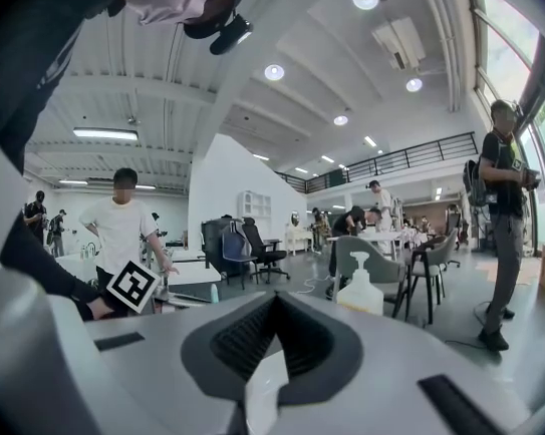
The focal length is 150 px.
(1) Depth estimate for the soap bottle, please.
Solution: 0.27 m.
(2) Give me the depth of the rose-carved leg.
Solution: Not in this picture.
